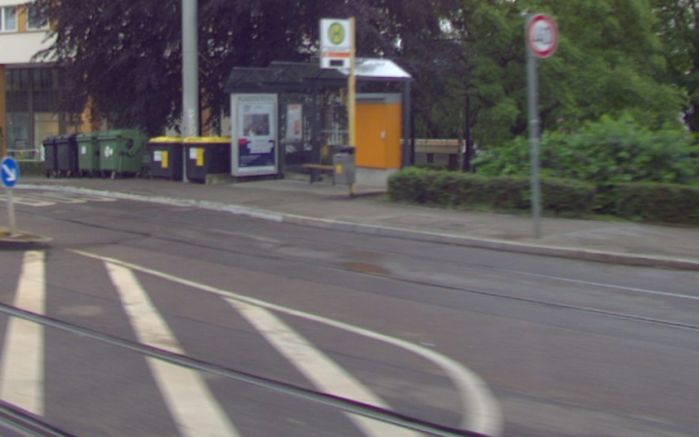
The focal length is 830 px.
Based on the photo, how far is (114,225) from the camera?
11.6 meters

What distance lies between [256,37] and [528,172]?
10773 millimetres

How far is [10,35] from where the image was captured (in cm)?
4017

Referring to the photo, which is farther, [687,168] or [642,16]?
[642,16]

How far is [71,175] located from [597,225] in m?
14.6

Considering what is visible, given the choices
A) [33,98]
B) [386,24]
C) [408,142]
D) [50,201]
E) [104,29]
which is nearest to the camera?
[50,201]

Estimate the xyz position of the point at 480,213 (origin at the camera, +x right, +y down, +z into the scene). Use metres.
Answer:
(1.91, -0.11, 13.01)

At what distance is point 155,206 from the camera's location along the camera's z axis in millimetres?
14506

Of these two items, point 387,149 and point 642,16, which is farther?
point 642,16

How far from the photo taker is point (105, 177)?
65.6 feet

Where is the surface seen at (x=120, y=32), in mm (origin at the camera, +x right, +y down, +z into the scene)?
(-7290, -5743, 25388)

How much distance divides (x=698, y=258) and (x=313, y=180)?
825cm

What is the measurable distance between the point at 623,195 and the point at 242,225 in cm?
661

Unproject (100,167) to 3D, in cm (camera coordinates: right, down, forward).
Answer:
(-743, -144, 2401)

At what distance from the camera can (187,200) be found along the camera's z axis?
1520cm

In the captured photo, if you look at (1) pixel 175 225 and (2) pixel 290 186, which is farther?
(2) pixel 290 186

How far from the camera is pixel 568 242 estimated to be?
11177 millimetres

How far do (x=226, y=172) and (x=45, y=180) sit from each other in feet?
16.8

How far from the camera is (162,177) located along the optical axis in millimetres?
19603

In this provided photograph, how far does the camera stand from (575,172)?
14254mm

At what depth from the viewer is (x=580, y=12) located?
104 feet

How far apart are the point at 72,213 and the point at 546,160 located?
7.83 meters

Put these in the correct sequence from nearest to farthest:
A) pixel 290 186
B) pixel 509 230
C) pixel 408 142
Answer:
pixel 509 230 < pixel 290 186 < pixel 408 142
